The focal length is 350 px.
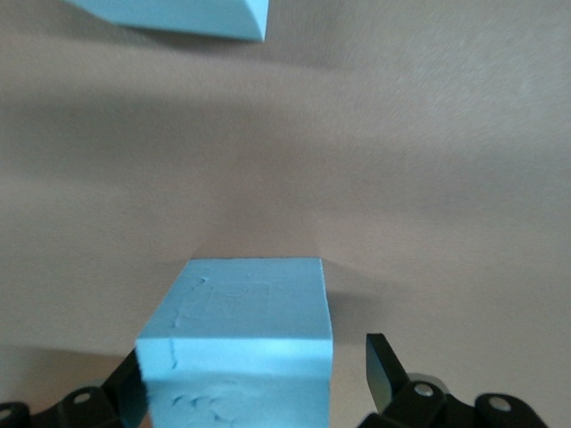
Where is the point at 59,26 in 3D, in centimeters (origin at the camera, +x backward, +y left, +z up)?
(-13.1, 8.8, 7.3)

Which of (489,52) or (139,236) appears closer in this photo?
(489,52)

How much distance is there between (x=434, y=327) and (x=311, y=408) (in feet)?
0.30

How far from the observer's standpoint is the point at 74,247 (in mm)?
160

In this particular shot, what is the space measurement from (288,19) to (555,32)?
101 mm

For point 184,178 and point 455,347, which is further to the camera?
point 455,347

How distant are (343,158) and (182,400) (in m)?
0.11

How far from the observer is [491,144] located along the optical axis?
0.14m

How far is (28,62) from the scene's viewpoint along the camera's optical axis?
13.6cm

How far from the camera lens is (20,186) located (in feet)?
0.50

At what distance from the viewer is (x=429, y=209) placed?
152mm

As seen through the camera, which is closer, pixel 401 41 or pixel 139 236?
pixel 401 41

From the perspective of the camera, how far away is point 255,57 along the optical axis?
13.4cm

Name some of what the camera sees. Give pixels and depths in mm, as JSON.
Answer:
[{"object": "light blue block", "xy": [242, 358], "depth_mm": 101}]

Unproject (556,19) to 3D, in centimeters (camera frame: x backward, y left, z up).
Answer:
(-12.9, -10.0, 7.4)

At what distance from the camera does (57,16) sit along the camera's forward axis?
0.428ft

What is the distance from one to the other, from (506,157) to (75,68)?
18.0 cm

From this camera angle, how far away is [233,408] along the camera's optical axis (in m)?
0.11
